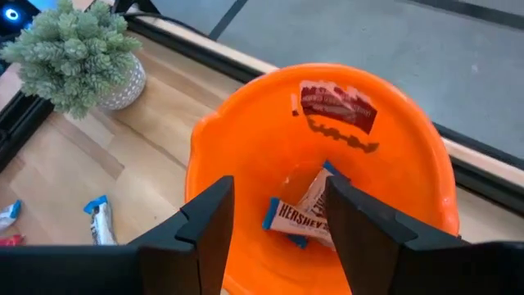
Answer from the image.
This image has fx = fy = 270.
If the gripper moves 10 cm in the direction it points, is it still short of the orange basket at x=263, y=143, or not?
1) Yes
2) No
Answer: 1
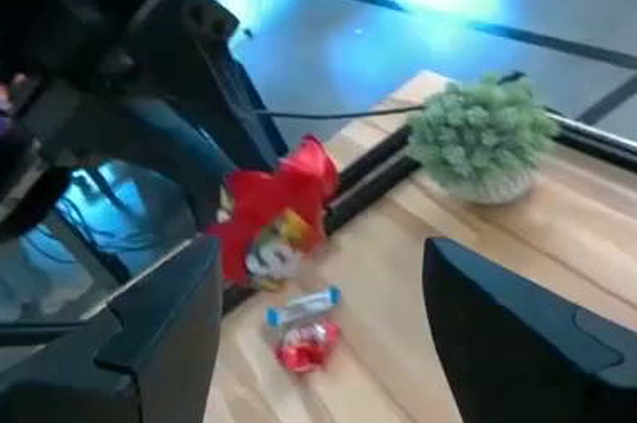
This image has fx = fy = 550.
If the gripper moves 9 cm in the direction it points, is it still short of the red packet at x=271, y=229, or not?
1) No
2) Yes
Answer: 1
